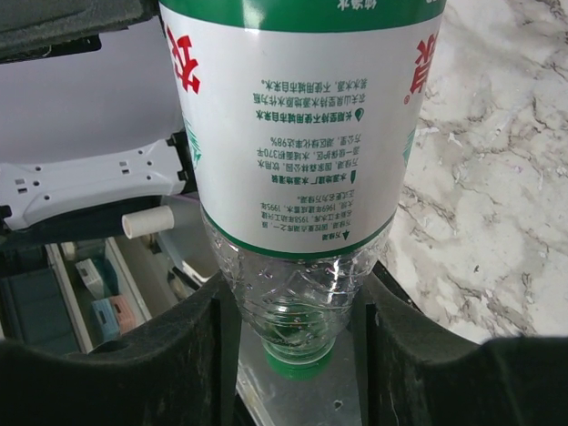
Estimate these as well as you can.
1. hey which is further back, the point at (x=152, y=301) or the point at (x=311, y=188)
Options: the point at (x=311, y=188) | the point at (x=152, y=301)
the point at (x=152, y=301)
2. Work out whether the point at (x=4, y=278) or the point at (x=376, y=328) is the more distant one.
Options: the point at (x=4, y=278) | the point at (x=376, y=328)
the point at (x=4, y=278)
3. Depth reading at the point at (x=486, y=125)?
Options: 208 millimeters | 127 millimeters | 340 millimeters | 78 millimeters
340 millimeters
4. How far is the point at (x=433, y=234) from me, looking through this camera?
Options: 262 millimeters | 995 millimeters | 637 millimeters | 408 millimeters
408 millimeters
5. In this picture, how far from the camera is the point at (x=321, y=236)?
Options: 90 millimeters | 45 millimeters
90 millimeters
